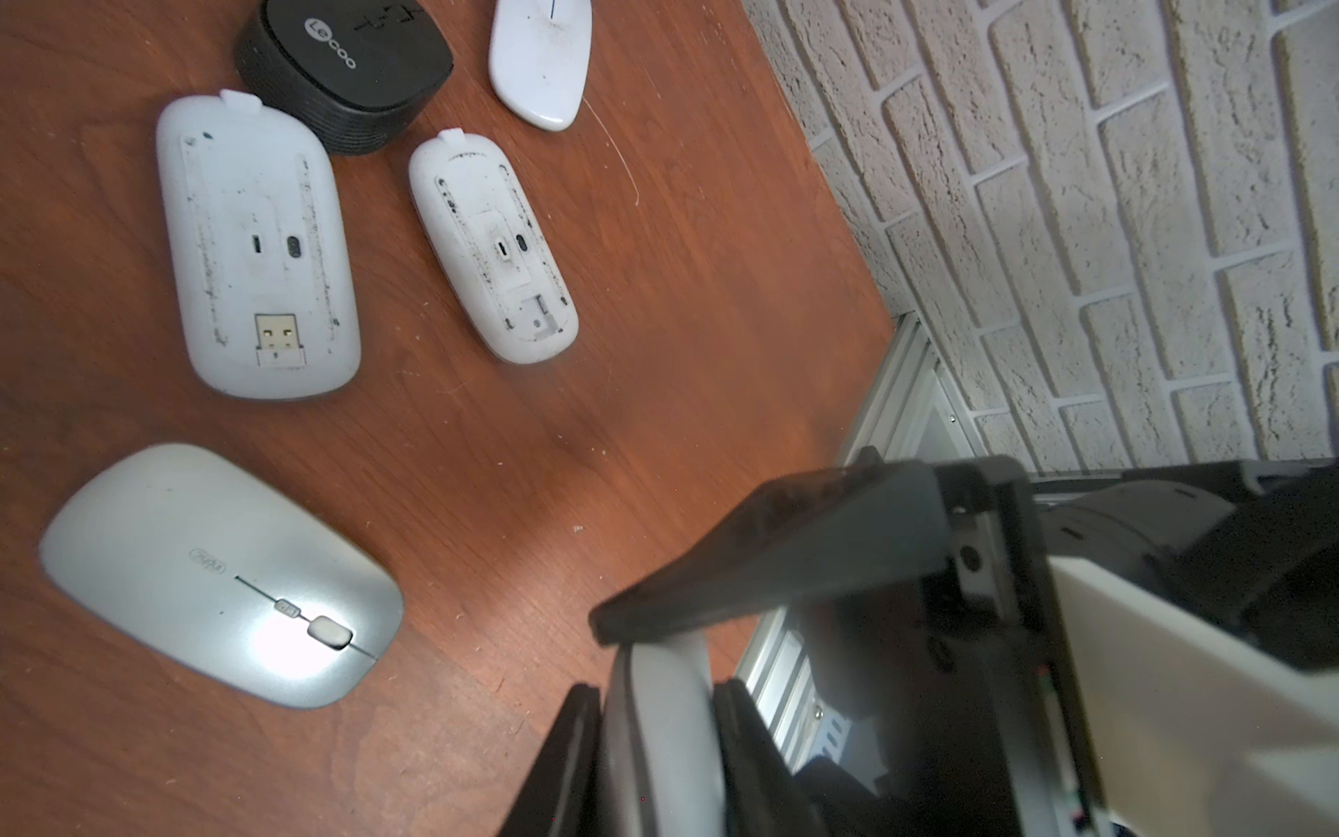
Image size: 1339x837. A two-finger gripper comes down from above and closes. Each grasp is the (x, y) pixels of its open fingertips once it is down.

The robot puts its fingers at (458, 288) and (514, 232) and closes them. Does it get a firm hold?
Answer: No

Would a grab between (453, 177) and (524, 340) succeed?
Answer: No

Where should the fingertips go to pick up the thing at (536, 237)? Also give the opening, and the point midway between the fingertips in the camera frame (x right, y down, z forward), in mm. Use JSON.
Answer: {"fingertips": [[404, 270], [558, 253]], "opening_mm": 87, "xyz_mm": [-93, -86, 255]}

